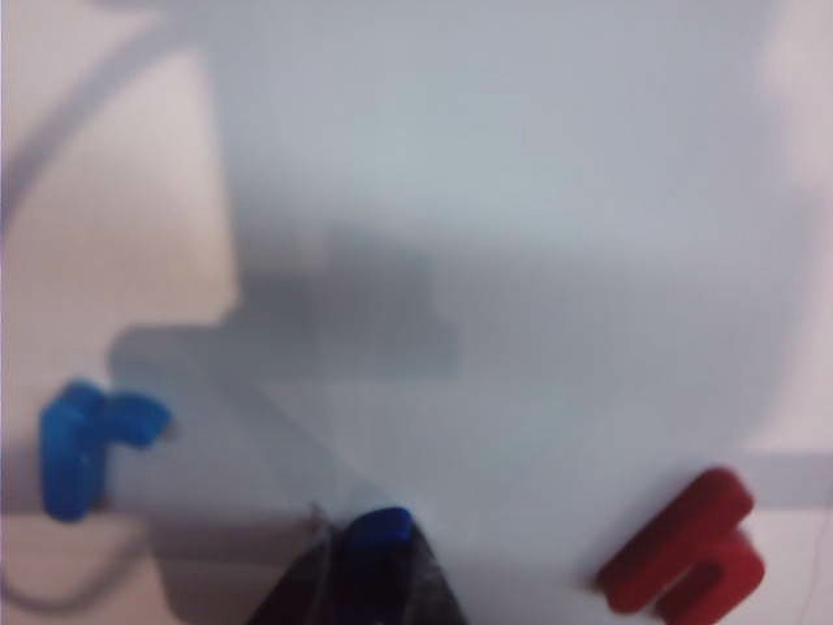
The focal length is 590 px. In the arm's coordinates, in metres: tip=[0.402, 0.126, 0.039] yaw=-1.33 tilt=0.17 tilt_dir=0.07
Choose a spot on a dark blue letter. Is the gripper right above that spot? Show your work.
Dark blue letter: pixel (379, 527)
Going straight down, the gripper lands at: (368, 541)
Offset right in the image: about 0.002 m
Offset up in the image: about 0.004 m
Image right, in the arm's axes = (cos(yaw), sin(yaw)) = (cos(-1.33), sin(-1.33)) = (0.238, -0.971)
Image up, in the arm's axes = (-sin(yaw), cos(yaw)) = (0.971, 0.238)
Move = offset right * image right + offset up * image up = 0.002 * (0.238, -0.971) + 0.004 * (0.971, 0.238) = (0.004, -0.001) m
New position = tip + move = (0.402, 0.126) + (0.004, -0.001) = (0.406, 0.125) m
Length of the move = sqrt(0.004^2 + (-0.001)^2) = 0.004 m
Lined up (within 0.02 m)? 0.004 < 0.02, so yes
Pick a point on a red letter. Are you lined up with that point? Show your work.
Red letter: pixel (683, 554)
Going straight down, the gripper lands at: (368, 541)
Offset right in the image: about 0.050 m
Offset up in the image: about -0.001 m
Image right, in the arm's axes = (cos(yaw), sin(yaw)) = (cos(-1.33), sin(-1.33)) = (0.238, -0.971)
Image up, in the arm's axes = (-sin(yaw), cos(yaw)) = (0.971, 0.238)
Move = offset right * image right + offset up * image up = 0.050 * (0.238, -0.971) + (-0.001) * (0.971, 0.238) = (0.011, -0.049) m
New position = tip + move = (0.402, 0.126) + (0.011, -0.049) = (0.413, 0.077) m
Length of the move = sqrt(0.011^2 + (-0.049)^2) = 0.050 m
Lined up (within 0.02 m)? 0.050 >= 0.02, so no
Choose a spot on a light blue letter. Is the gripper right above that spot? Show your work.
Light blue letter: pixel (85, 436)
Going straight down, the gripper lands at: (368, 541)
Offset right in the image: about -0.039 m
Offset up in the image: about 0.023 m
Image right, in the arm's axes = (cos(yaw), sin(yaw)) = (cos(-1.33), sin(-1.33)) = (0.238, -0.971)
Image up, in the arm's axes = (-sin(yaw), cos(yaw)) = (0.971, 0.238)
Move = offset right * image right + offset up * image up = -0.039 * (0.238, -0.971) + 0.023 * (0.971, 0.238) = (0.013, 0.043) m
New position = tip + move = (0.402, 0.126) + (0.013, 0.043) = (0.415, 0.169) m
Length of the move = sqrt(0.013^2 + 0.043^2) = 0.045 m
Lined up (within 0.02 m)? 0.045 >= 0.02, so no
